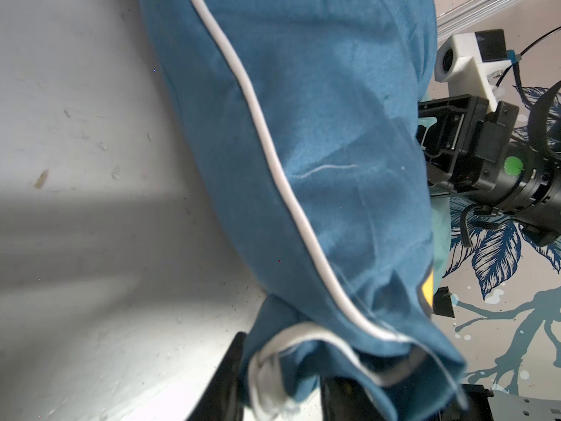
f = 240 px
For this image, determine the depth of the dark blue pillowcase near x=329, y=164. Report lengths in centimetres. 7.8
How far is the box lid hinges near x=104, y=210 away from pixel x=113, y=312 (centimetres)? no box lid hinges in view
